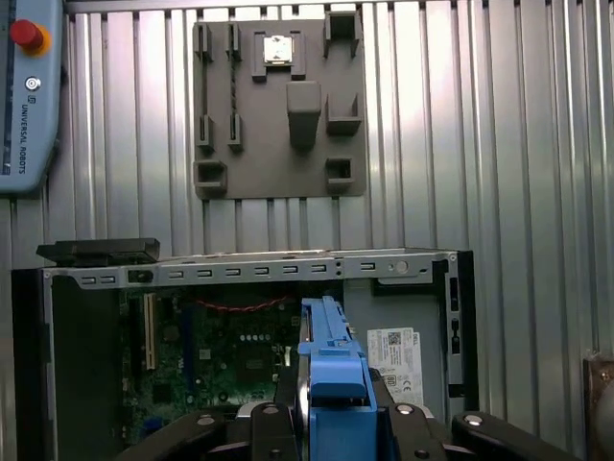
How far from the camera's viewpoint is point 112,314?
43.2cm

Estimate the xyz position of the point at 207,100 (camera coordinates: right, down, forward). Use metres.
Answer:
(-0.120, -0.164, 0.458)

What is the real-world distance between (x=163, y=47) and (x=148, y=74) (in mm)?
39

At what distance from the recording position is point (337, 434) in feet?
0.369

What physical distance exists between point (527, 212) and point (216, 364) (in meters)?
0.423

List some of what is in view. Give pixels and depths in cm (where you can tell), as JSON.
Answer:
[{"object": "teach pendant", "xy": [24, 96], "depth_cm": 42.9}, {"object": "motherboard", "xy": [231, 351], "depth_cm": 44.4}, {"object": "grey fixture plate", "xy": [279, 96]}, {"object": "disk", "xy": [328, 379], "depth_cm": 11.7}]

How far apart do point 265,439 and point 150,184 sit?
0.432m

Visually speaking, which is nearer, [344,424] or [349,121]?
[344,424]

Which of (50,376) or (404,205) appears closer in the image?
(50,376)

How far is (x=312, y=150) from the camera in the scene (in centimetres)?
46.2

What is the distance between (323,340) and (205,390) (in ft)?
1.099

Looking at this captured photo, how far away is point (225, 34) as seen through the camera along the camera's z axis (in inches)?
17.65

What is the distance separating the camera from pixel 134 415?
1.450 ft

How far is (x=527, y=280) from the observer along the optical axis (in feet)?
1.540

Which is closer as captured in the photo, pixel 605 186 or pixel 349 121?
pixel 349 121

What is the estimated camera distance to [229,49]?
43.8 centimetres

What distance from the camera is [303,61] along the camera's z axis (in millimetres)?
452

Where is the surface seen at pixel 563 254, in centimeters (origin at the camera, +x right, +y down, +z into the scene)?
(32.1, 2.3, 47.0)
